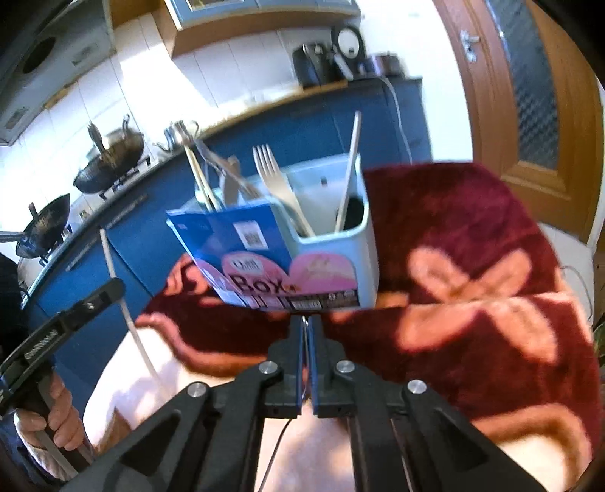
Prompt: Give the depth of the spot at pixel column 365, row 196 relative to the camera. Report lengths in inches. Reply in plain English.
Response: The camera sees the spot at pixel column 365, row 196 at a depth of 6.4 in.

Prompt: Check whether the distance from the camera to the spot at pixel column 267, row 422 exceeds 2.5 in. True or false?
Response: true

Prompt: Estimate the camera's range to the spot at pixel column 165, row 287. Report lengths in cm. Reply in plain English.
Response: From the lens, the spot at pixel column 165, row 287 is about 37.8 cm away.

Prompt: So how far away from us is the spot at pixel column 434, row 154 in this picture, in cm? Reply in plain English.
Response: Along the camera's viewing axis, the spot at pixel column 434, row 154 is 119.0 cm out.

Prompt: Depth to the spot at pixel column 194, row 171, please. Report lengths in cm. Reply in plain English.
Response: The camera is separated from the spot at pixel column 194, row 171 by 22.1 cm.

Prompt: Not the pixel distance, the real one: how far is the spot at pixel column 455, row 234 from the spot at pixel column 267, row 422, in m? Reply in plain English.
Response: The straight-line distance between the spot at pixel column 455, row 234 and the spot at pixel column 267, row 422 is 0.252 m.

